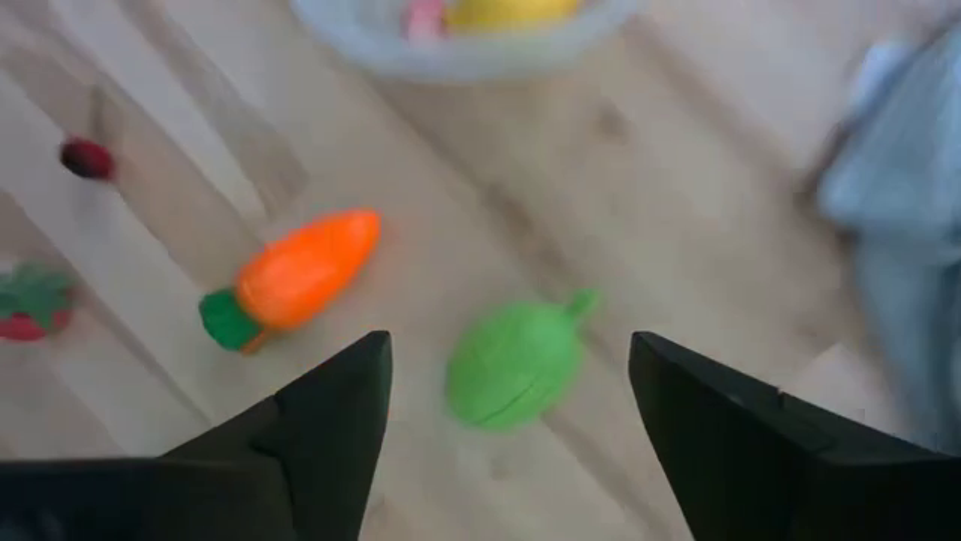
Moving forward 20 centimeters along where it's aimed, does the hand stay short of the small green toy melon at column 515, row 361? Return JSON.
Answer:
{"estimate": false}
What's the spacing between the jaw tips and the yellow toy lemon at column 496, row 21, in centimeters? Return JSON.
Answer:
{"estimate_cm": 15}
